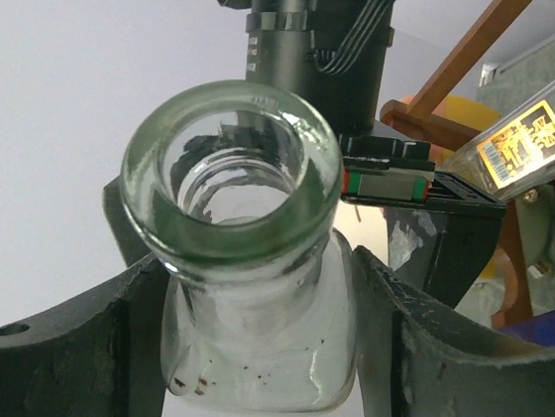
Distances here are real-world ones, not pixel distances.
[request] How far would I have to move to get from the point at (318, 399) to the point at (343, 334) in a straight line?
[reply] 1.9 centimeters
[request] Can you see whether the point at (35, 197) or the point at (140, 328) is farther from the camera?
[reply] the point at (35, 197)
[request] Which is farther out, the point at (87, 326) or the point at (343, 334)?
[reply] the point at (343, 334)
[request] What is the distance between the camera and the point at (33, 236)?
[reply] 54.4 centimeters
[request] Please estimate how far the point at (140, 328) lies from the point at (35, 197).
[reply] 54.3 centimeters
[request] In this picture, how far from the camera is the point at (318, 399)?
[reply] 12.0 centimeters
